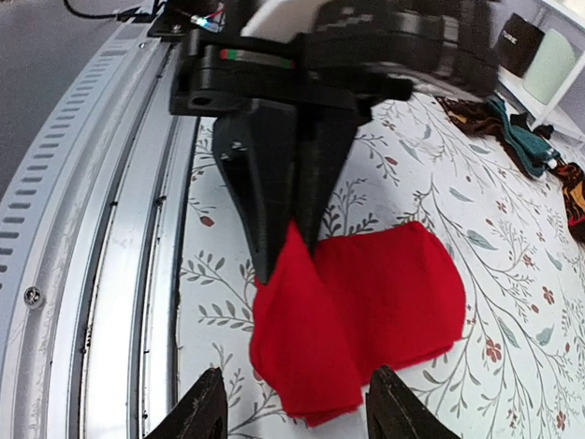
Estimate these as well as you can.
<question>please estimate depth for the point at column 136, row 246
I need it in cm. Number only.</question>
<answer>15.7</answer>
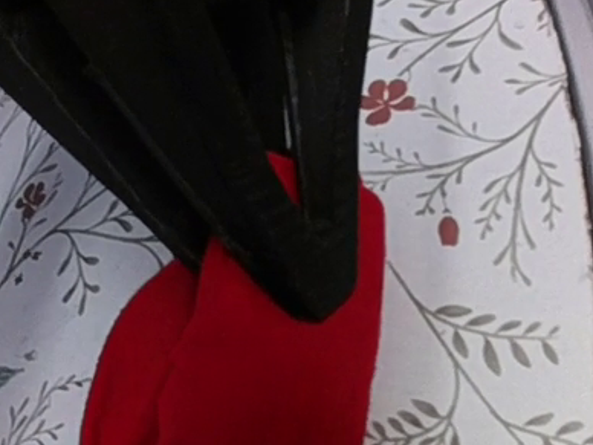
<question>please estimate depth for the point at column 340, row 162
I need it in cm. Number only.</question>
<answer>9.4</answer>
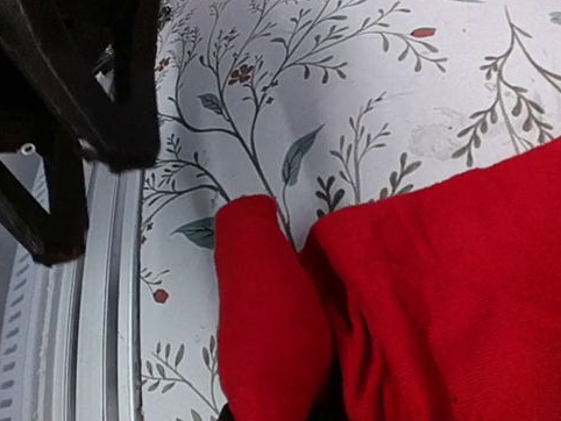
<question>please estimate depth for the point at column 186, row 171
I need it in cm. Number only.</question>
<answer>18.1</answer>
